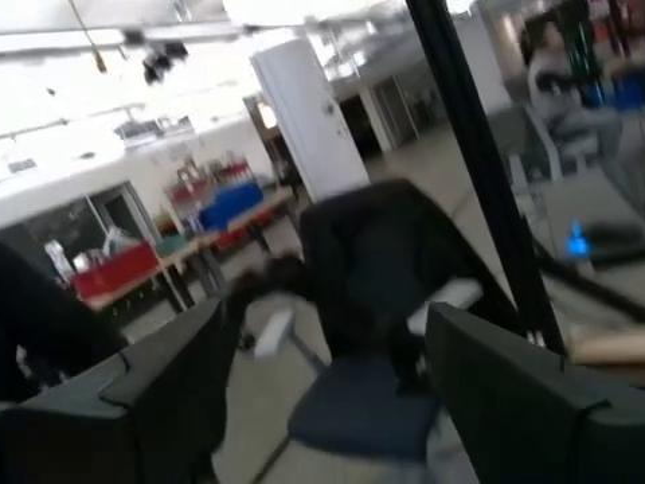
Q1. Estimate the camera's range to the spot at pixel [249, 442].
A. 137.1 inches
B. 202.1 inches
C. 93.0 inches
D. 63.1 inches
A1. C

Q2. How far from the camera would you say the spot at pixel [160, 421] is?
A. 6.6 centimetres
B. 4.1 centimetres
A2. A

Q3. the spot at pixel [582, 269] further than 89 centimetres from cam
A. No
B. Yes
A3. B

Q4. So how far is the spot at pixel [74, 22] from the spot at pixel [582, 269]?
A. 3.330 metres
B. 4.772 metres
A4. A

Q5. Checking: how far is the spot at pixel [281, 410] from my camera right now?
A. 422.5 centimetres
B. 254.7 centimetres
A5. B

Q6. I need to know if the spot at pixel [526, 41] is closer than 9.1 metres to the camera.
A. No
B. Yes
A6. B

